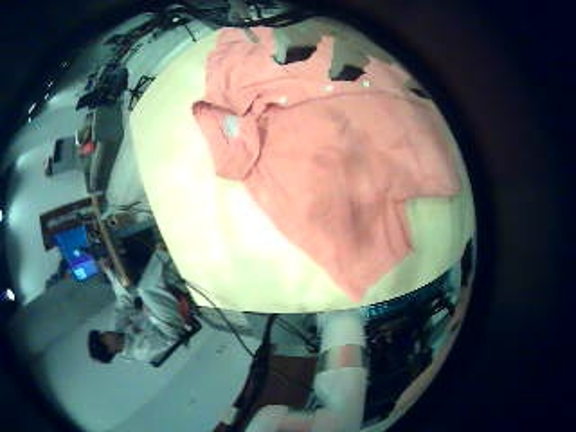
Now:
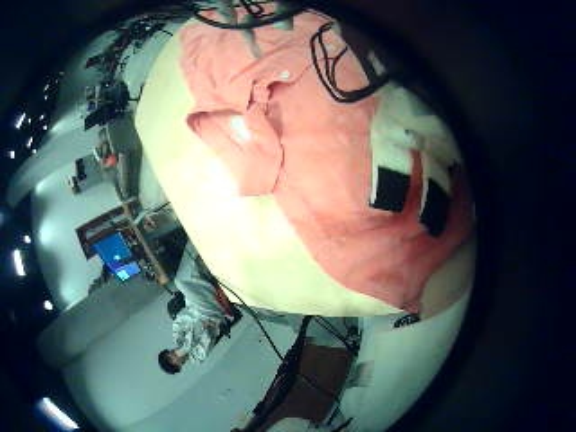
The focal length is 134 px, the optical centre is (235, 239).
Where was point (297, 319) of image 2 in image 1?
[261, 324]
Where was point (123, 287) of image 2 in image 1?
[79, 287]
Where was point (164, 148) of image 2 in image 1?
[156, 147]
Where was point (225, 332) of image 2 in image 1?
[183, 342]
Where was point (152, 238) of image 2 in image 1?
[115, 237]
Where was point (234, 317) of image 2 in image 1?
[193, 328]
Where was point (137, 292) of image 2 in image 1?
[94, 294]
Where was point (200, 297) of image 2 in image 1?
[160, 306]
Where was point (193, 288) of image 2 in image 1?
[154, 298]
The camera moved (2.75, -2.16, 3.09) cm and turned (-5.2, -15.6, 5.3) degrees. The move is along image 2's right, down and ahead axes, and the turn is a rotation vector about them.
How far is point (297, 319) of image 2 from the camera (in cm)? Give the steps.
Same point in image 1: (261, 324)
Lens distortion: too large to triangulate
Depth by eye ≈ 50.4 cm
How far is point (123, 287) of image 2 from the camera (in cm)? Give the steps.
Same point in image 1: (79, 287)
Lens distortion: too large to triangulate
Depth by eye ≈ 187.4 cm
